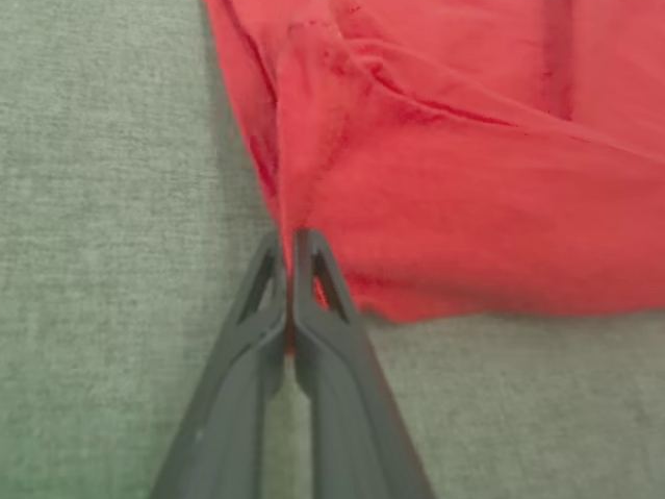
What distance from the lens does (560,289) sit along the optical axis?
0.146 m

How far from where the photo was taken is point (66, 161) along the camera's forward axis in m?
0.113

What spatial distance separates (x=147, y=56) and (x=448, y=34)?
136 mm

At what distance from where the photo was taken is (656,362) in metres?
0.154

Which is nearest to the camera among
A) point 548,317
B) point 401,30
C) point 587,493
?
point 587,493

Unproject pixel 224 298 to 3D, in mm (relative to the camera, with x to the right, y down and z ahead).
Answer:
(-25, 11, 111)

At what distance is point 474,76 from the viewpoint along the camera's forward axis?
209mm

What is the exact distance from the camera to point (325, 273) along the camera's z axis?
0.096 m

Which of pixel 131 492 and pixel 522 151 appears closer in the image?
pixel 131 492

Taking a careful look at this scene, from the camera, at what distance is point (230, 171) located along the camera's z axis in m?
0.129

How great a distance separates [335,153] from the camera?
0.140 meters

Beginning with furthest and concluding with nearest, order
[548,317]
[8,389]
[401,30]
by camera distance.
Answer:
[401,30] > [548,317] > [8,389]

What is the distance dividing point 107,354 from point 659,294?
161mm

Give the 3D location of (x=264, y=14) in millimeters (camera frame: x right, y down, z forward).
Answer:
(-24, -82, 170)

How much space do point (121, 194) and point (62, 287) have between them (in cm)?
2.7

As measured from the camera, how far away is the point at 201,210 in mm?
120

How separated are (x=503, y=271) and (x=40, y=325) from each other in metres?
0.115

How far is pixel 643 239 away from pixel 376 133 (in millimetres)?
90

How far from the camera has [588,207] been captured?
16.1 centimetres

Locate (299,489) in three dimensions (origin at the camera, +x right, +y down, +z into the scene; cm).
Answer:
(-0.7, 4.6, 9.7)

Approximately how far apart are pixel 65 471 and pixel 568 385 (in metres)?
0.120

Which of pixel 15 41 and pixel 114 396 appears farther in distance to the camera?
pixel 15 41

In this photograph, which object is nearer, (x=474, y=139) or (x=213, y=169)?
(x=213, y=169)
